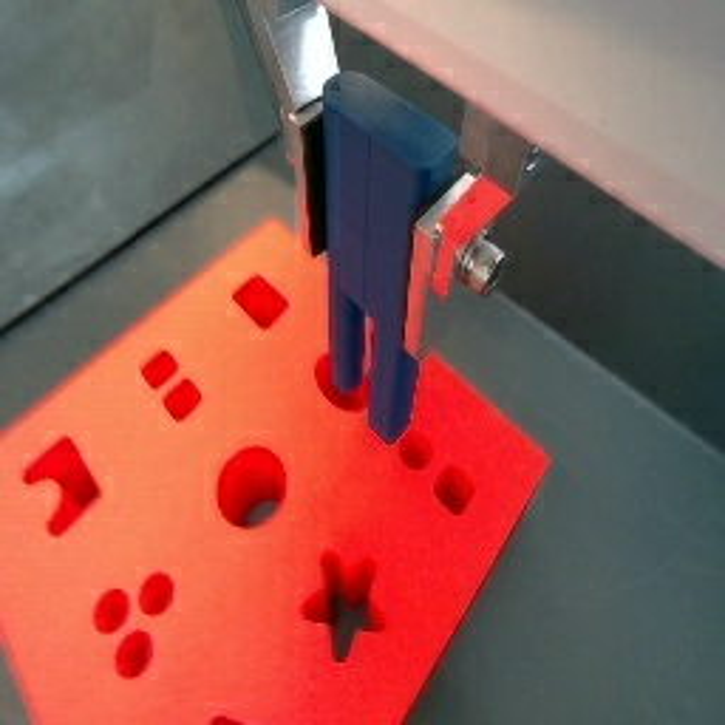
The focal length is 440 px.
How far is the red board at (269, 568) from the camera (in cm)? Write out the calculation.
True size ≈ 23.1 cm
Opposite edges: (61, 390), (414, 692)
Apparent size = √((414 - 61)² + (692 - 390)²) = 465 px
Distance = focal length × true size / apparent size = 440 × 23.1 / 465 = 21.9 cm
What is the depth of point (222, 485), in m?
0.234
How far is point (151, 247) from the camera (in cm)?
39.3
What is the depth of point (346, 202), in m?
0.137
